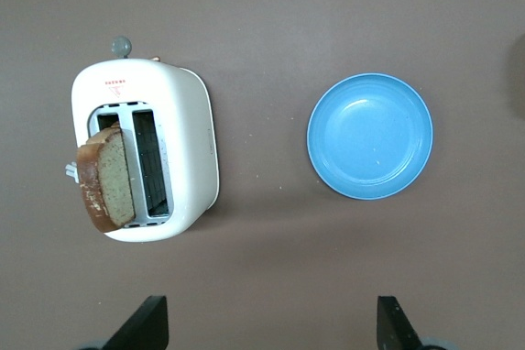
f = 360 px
Q1. lateral offset of the toaster located at column 158, row 100 from the gripper fingers?
A1. 15.0 centimeters to the left.

Q2. Does reaching the blue plate located at column 369, row 130 mean moving the hand left or right?
A2. Right.

Q3. Lateral offset, tool tip to the tan bread slice located at column 103, row 169?
A3. 18.9 centimeters to the left.

